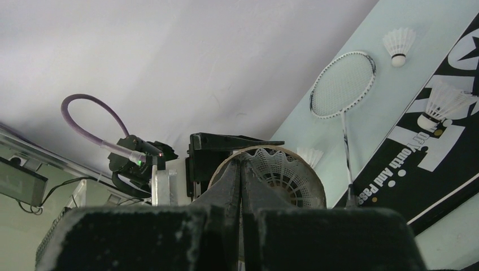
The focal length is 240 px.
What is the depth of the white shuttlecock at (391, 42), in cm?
52.4
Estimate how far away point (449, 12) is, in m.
0.511
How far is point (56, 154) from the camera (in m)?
0.701
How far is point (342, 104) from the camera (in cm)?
61.8
